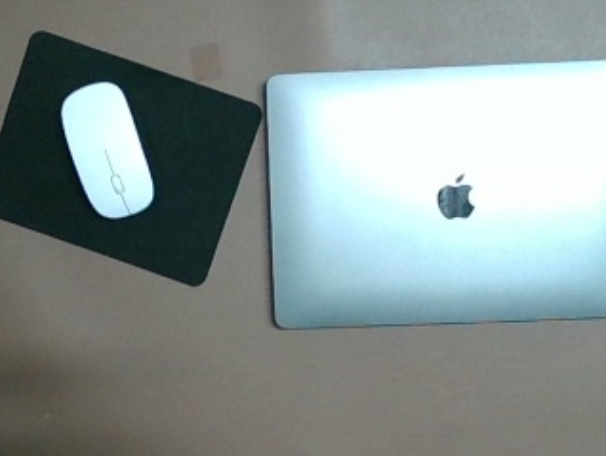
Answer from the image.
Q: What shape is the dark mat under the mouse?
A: The mat is a rectangle with rounded corners.
Q: I'd like the distance from the camera to the spot at x=282, y=208. Reply in plain English.
A: Depth: 623 mm.
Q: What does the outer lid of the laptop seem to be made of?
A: The laptop's lid seems to be made of metal.
Q: Compute the depth of the silver-grey laptop at pixel x=456, y=193 in camera coordinates. Reply in plain English.
A: Close to 631 mm.
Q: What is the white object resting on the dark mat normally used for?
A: Moving a computer's pointer and clicking
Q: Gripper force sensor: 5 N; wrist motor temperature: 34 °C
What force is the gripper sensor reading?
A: 5 N
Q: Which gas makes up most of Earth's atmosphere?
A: Nitrogen
